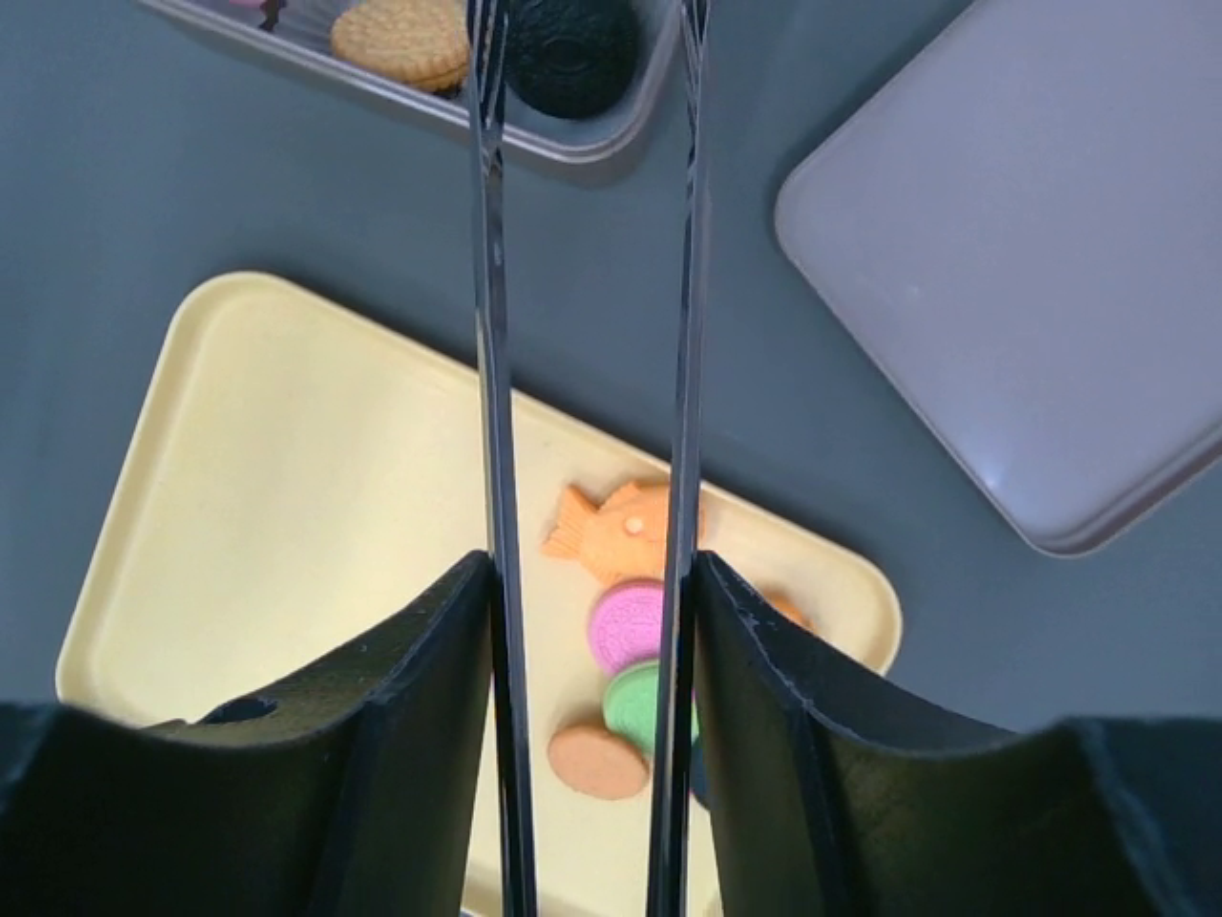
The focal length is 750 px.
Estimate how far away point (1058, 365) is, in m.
0.282
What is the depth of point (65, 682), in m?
0.314
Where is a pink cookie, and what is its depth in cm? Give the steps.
Position in the image: (625, 625)
Edge pixels: (626, 583), (626, 665)
Size in the image = 665 - 583 = 82 px
Physical size ~ 3.5 cm
Depth = focal length * physical size / size in the image = 750 * 3.5 / 82 = 32.0 cm
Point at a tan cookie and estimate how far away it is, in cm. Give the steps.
Position in the image: (596, 763)
Edge pixels: (552, 739), (643, 788)
Size in the image = sqrt((643 - 552)**2 + (788 - 739)**2) = 103 px
Physical size ~ 4.3 cm
Depth = focal length * physical size / size in the image = 750 * 4.3 / 103 = 31.3 cm
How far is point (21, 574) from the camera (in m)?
0.317
